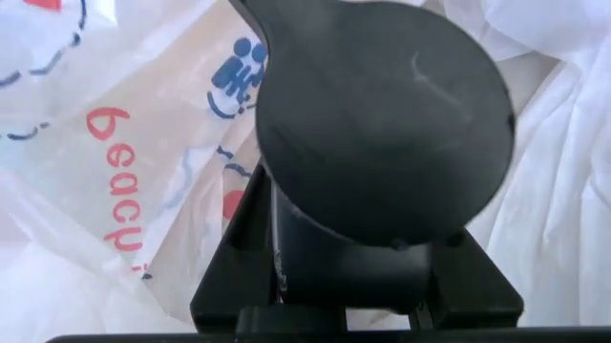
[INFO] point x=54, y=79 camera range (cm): 10.1
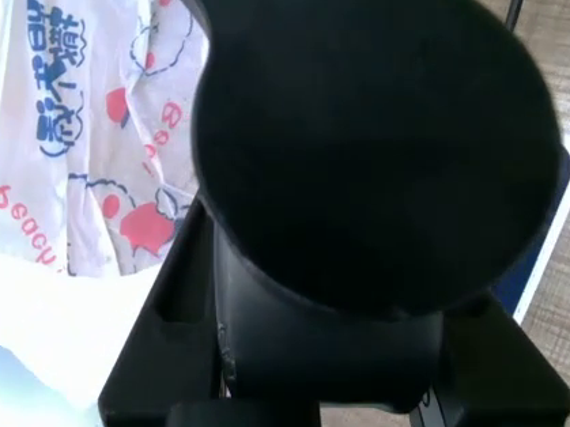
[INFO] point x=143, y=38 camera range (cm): 30.5
